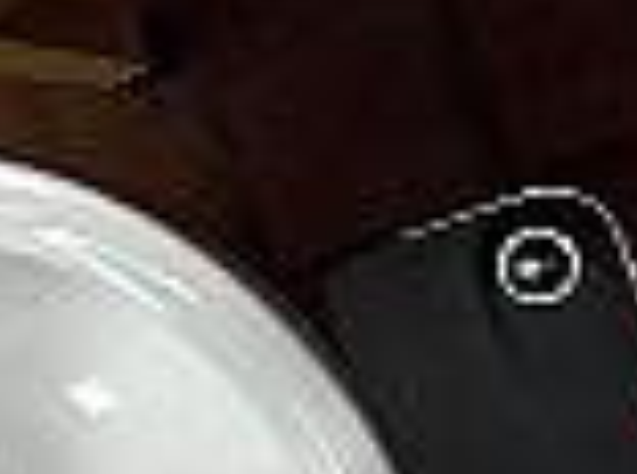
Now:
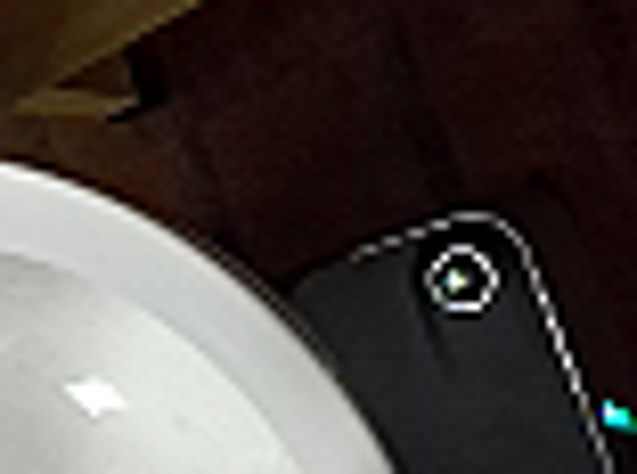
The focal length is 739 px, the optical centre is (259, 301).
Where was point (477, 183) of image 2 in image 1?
[535, 158]
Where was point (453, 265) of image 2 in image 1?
[524, 250]
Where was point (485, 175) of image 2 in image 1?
[546, 147]
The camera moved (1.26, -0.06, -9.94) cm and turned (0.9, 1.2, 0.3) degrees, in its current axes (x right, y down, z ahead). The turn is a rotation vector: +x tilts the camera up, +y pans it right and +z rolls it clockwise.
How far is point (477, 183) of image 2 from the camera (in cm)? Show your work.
Match in image 1: (535, 158)
Lens distortion: small
Corrected for the turn = (535, 158) rotated by (-0.9, -1.2, -0.3) degrees = (516, 170)
Disparity in x = 516 − 477 = 39 px
Pixels from centre = 516 − 259 = 257 px
Depth = (focal length × move right − pixels from centre × move ahead) ÷ disparity = (739 × 1.26 − 257 × (-9.94)) ÷ 39 = (931.14 − (-2554.58)) ÷ 39 = 3485.72 ÷ 39 = 89.4 cm
